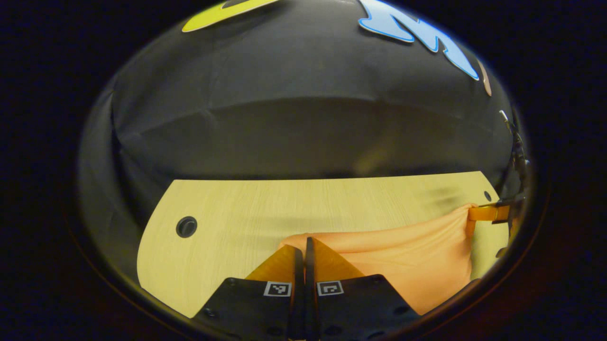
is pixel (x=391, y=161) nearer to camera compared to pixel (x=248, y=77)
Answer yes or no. no
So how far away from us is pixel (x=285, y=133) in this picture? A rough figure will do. 277mm
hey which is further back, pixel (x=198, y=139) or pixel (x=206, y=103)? pixel (x=198, y=139)
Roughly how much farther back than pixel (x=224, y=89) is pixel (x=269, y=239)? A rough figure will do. 57mm
